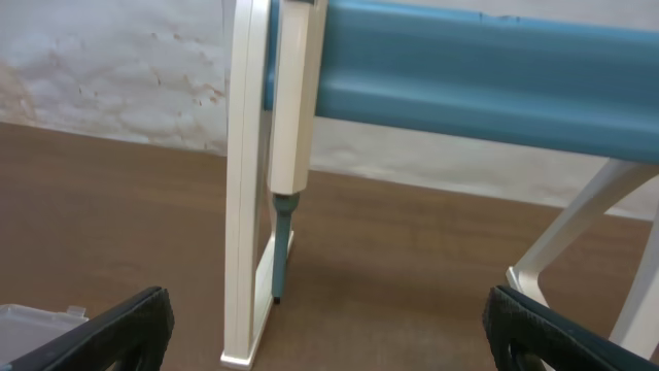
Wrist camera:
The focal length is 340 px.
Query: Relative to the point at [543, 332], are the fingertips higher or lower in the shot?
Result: higher
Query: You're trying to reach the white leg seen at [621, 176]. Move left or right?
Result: right
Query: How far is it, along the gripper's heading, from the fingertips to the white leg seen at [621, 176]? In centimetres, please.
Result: 15.6 cm
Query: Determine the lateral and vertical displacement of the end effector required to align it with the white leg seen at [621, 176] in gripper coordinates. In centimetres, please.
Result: right 21.8 cm, down 3.8 cm
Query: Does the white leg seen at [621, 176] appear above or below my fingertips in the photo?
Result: above
